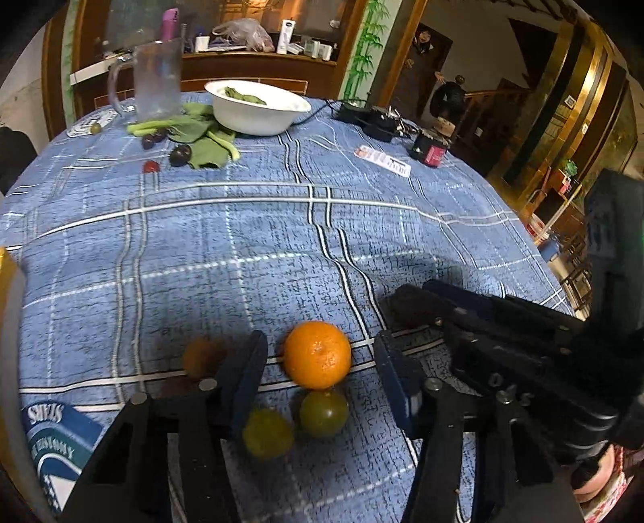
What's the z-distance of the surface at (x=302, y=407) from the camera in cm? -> Around 10.6 cm.
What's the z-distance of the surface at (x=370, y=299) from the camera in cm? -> Around 17.1 cm.
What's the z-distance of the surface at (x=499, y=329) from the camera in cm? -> Around 8.9 cm.
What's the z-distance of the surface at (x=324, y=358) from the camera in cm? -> Around 11.2 cm.
